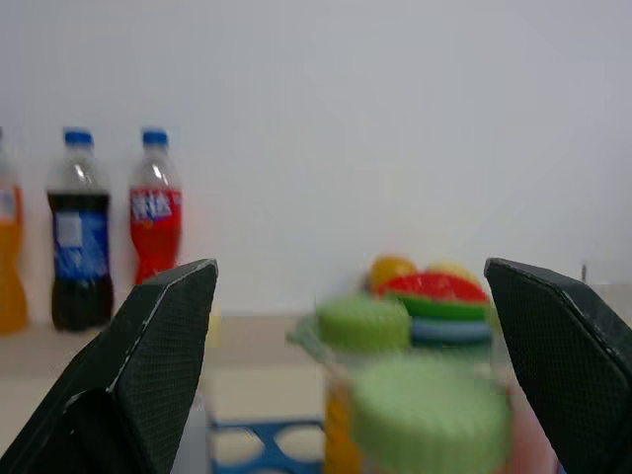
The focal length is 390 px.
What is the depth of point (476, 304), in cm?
42.1
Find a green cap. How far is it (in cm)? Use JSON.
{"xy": [425, 417], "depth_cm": 7.9}
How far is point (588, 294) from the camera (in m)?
0.07
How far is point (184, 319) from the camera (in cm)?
7.9
